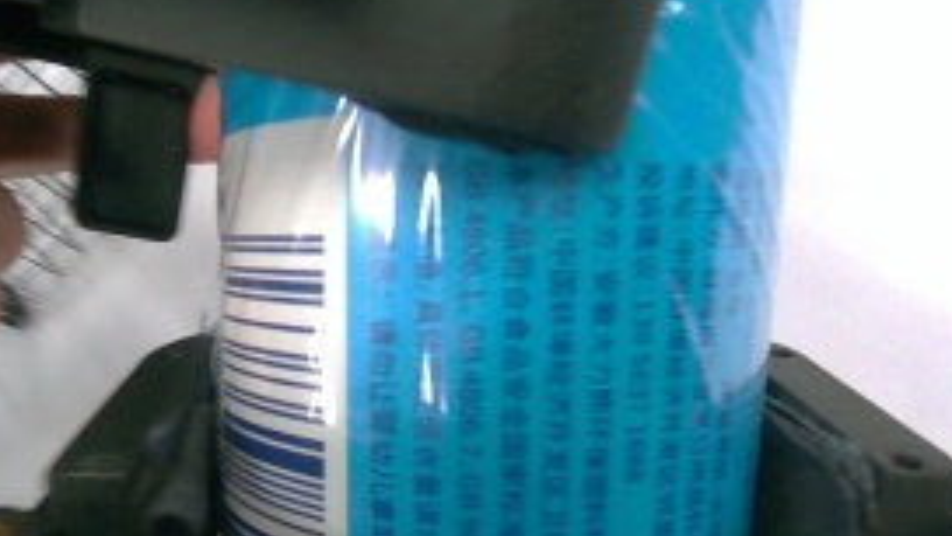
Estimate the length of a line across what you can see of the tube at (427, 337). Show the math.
Real size ≈ 5.2 cm
Opposite edges: (222, 333), (768, 345)
Size in the image = √((768 − 222)² + (345 − 333)²) = 546 px
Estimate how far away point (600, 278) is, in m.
0.062
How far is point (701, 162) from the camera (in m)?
0.063
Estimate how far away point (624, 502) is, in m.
0.066
